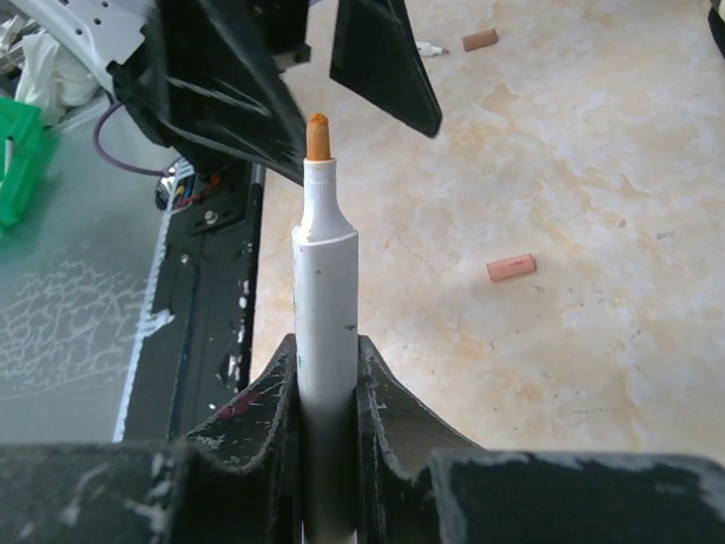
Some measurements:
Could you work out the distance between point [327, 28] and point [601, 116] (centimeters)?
38.1 cm

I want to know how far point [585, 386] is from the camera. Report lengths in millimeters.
296 mm

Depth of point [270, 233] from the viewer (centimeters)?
48.6 cm

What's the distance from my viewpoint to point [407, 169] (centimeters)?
44.9 cm

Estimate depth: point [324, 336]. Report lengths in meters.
0.098 m

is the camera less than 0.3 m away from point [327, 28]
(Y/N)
N

